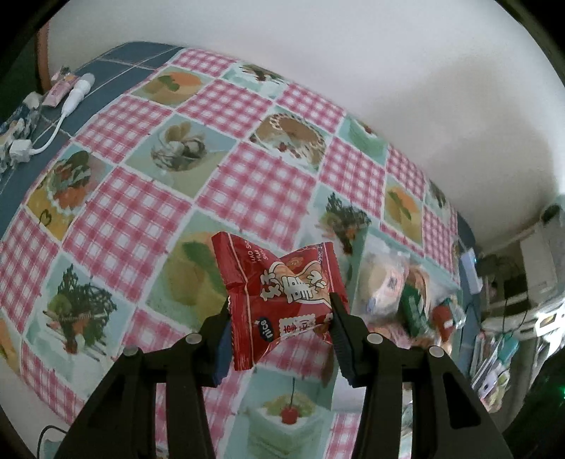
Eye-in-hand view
Please report the distance between the lens and the red snack packet near column 283, row 290. Reply in plain English.

From the viewpoint of this photo, the red snack packet near column 283, row 290 is 10 cm away.

Is it more than 30 cm from the camera to the checked tablecloth near column 141, row 219? Yes or no?

No.

Camera-to-spot at column 416, row 252 range? Reply in plain English.

In this image, the depth of the spot at column 416, row 252 is roughly 33 cm.

Estimate the camera's range to the spot at column 452, row 324. Reply in plain English.

The spot at column 452, row 324 appears at a camera distance of 23 cm.

Tell me the distance from the viewpoint to the spot at column 307, row 194. Reply in plain English.

In this image, the depth of the spot at column 307, row 194 is roughly 28 cm.

The checked tablecloth near column 141, row 219 and the red snack packet near column 283, row 290: distance? Reply in plain English.

The real-world distance between the checked tablecloth near column 141, row 219 and the red snack packet near column 283, row 290 is approximately 18 cm.

Is the spot at column 192, row 124 more distant from the camera than 10 cm? Yes or no?

Yes.

how far past the spot at column 284, row 321 is the spot at column 158, row 224, depth-wise
Reply in plain English.

The offset in depth of the spot at column 158, row 224 relative to the spot at column 284, row 321 is 10 cm.

